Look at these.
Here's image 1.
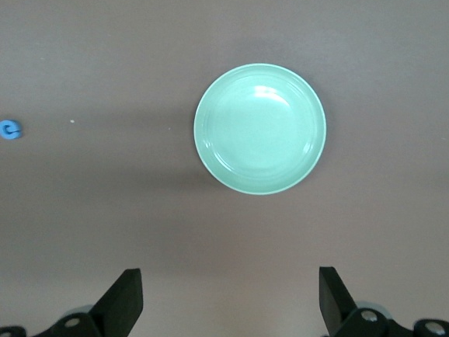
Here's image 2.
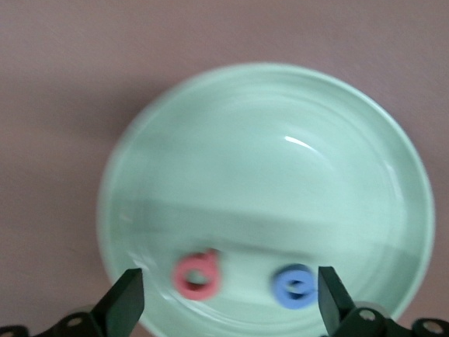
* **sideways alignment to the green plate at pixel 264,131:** Right by 2.0 centimetres.
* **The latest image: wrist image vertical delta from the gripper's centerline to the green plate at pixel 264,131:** Up by 7.6 centimetres.
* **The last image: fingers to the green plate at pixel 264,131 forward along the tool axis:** 3.4 centimetres.
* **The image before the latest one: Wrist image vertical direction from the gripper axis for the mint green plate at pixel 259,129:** Up.
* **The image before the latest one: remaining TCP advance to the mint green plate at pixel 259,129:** 31.9 centimetres.
